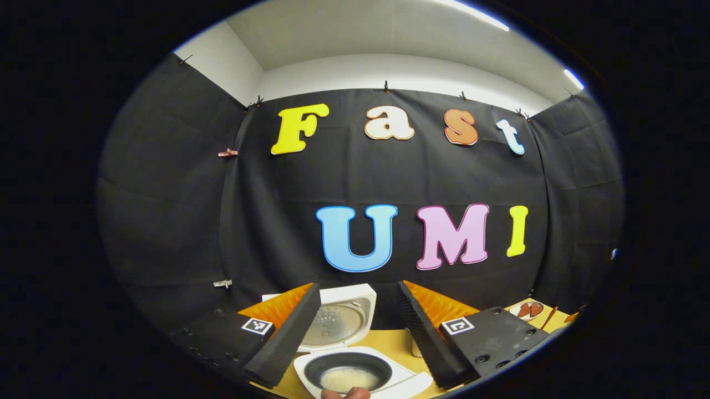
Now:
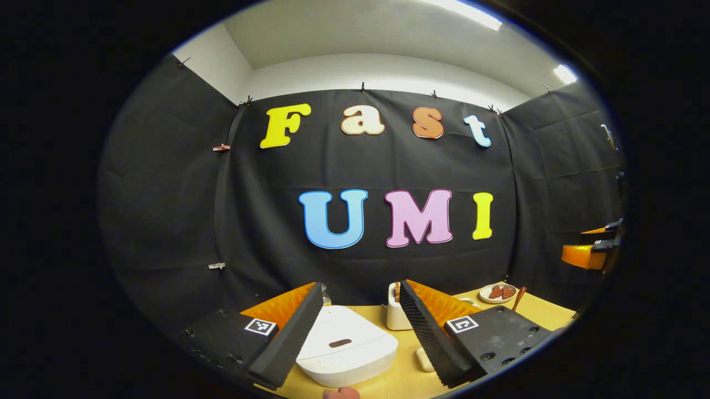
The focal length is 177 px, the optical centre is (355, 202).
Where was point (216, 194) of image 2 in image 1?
[221, 205]
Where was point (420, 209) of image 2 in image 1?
[456, 227]
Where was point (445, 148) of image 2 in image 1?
[480, 156]
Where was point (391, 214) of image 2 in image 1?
[423, 232]
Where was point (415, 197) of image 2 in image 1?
[451, 213]
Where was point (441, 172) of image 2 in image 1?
[477, 183]
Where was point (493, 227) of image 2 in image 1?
[527, 242]
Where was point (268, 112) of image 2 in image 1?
[280, 113]
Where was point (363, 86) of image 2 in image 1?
[386, 85]
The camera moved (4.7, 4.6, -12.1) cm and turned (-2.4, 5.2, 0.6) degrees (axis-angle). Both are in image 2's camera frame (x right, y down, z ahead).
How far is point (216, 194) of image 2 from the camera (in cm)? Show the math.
In image 1: (221, 205)
Lens distortion: too large to triangulate
Estimated depth: about 76.1 cm
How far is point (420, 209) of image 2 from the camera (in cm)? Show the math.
In image 1: (456, 227)
Lens distortion: too large to triangulate
Estimated depth: about 81.8 cm
